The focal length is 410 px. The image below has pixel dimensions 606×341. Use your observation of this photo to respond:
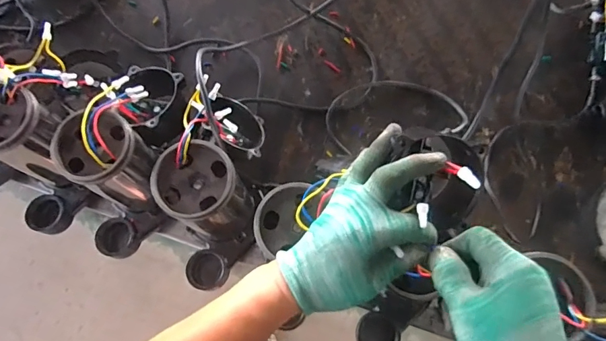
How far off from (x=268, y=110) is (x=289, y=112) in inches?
1.35

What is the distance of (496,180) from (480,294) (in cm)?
38.5

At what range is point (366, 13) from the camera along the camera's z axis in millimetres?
719

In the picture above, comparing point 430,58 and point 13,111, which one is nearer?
point 13,111

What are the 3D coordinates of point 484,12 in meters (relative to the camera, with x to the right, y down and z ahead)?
(0.317, -0.276, 0.721)

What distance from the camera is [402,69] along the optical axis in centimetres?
69.4

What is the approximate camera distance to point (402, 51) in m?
0.704

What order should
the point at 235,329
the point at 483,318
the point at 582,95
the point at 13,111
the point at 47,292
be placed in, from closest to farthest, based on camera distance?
the point at 483,318 < the point at 235,329 < the point at 13,111 < the point at 582,95 < the point at 47,292

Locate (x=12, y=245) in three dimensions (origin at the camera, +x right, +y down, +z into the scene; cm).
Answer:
(-100.1, 25.9, 142.0)

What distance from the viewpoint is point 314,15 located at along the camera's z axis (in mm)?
703

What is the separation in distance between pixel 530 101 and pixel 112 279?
1.335 meters

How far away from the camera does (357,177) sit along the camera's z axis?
383 millimetres

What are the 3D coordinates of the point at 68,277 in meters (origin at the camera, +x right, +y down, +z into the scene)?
(-0.786, 0.360, 1.380)

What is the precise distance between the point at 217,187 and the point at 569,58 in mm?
634

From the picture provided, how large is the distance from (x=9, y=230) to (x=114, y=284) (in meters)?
0.415

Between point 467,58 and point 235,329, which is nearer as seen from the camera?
point 235,329

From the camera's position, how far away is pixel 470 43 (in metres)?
0.704

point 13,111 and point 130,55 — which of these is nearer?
point 13,111

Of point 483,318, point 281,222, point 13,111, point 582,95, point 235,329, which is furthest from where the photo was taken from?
point 582,95

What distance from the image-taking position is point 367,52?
70.0cm

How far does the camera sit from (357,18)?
71.8cm

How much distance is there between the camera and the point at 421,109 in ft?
2.210

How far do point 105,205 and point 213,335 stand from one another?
397mm
